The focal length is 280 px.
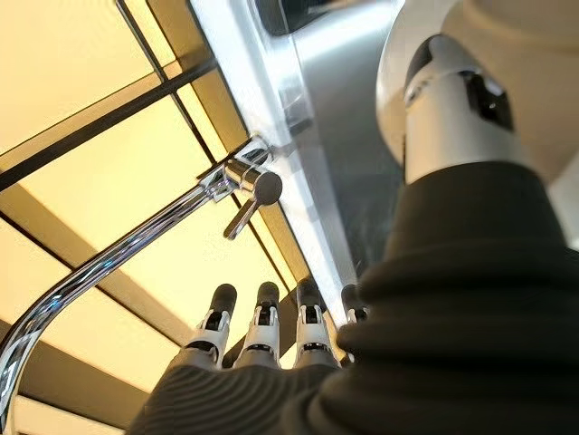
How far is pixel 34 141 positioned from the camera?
0.295m

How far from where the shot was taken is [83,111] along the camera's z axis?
0.307m

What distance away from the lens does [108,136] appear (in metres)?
0.334

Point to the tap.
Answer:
[266,188]
